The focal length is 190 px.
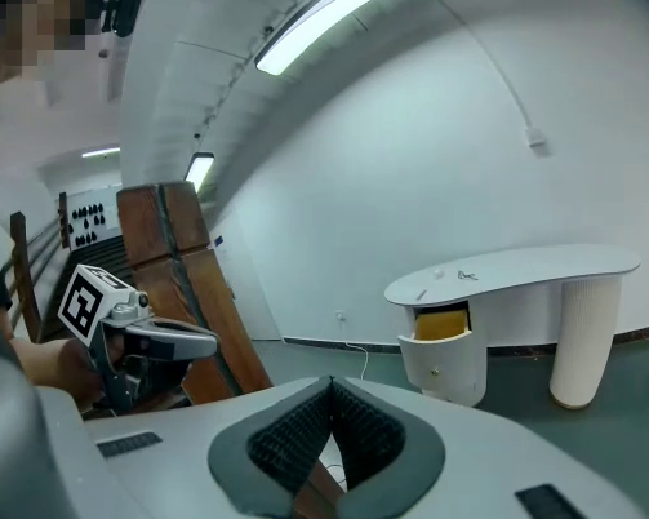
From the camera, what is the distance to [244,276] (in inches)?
112.71

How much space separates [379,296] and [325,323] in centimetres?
77.5

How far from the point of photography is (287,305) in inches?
94.54

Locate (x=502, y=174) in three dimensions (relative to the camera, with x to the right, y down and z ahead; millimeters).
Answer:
(1002, -521, 843)

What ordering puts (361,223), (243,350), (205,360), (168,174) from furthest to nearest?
1. (168,174)
2. (361,223)
3. (243,350)
4. (205,360)

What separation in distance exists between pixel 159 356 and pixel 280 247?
207.2 centimetres

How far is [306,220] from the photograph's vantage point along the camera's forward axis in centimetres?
186.2

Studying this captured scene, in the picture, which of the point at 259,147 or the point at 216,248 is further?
the point at 216,248

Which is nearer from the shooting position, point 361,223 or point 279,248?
point 361,223

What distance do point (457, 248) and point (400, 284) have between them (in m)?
0.493

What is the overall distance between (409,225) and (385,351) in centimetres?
116.7

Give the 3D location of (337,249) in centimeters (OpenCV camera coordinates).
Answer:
(11.3, -8.7, 171.8)

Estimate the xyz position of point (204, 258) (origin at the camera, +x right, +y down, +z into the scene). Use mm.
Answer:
(-240, -6, 361)

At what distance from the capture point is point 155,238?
29.7 cm

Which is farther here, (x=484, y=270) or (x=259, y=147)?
(x=259, y=147)

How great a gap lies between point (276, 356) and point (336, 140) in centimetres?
247.1

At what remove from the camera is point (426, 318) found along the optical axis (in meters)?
0.844

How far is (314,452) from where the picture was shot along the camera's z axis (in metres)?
0.071

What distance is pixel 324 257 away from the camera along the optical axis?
183.5cm

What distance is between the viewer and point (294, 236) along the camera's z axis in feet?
6.611

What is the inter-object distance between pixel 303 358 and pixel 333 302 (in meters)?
0.792

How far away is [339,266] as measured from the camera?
1747 millimetres

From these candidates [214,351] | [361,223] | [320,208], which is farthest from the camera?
[320,208]
